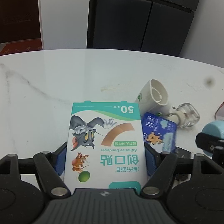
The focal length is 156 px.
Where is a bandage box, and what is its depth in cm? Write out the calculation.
Pixel: (105, 144)
Edge pixels: (67, 147), (143, 147)
Span in the image = 143 − 67 = 76 px
Real span ≈ 6.5 cm
Depth = focal length × real span / span in the image = 156 × 6.5 / 76 = 13.3 cm
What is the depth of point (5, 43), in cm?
172.3
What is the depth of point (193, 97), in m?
0.33
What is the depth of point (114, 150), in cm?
12.4
